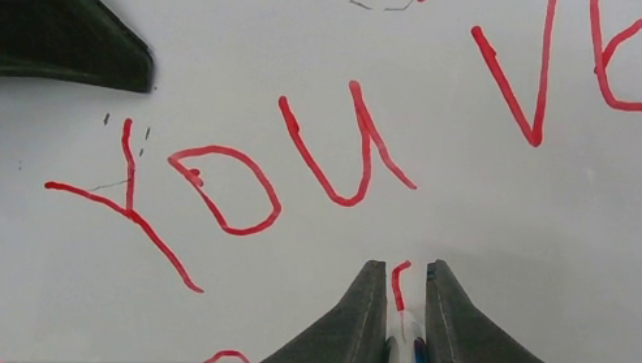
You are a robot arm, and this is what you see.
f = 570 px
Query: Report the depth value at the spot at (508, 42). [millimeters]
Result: The depth is 153 millimeters.
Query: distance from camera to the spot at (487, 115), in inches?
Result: 6.4 inches.
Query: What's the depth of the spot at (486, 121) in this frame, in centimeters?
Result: The camera is 16.2 centimeters from the spot at (486, 121).
